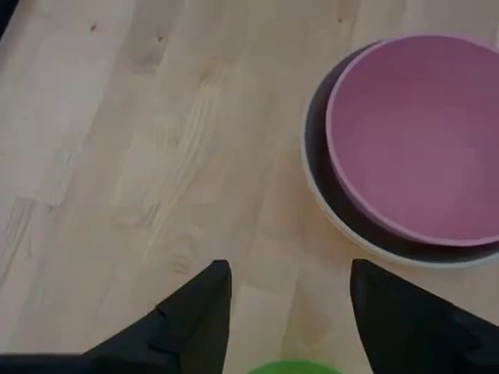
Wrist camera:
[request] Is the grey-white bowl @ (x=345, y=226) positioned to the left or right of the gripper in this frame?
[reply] Right, no doubt.
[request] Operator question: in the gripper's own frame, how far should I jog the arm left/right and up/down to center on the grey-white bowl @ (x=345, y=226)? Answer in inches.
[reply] You'd move 1.7 in right and 1.4 in down.
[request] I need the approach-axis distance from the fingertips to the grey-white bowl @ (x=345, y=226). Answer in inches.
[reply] 5.1 in along the approach axis.
